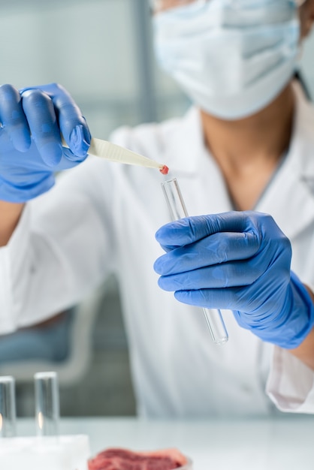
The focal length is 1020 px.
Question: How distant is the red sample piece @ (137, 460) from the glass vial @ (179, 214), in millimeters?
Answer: 219

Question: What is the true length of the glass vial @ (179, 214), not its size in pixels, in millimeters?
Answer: 142

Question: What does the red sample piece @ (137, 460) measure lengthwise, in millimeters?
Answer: 83

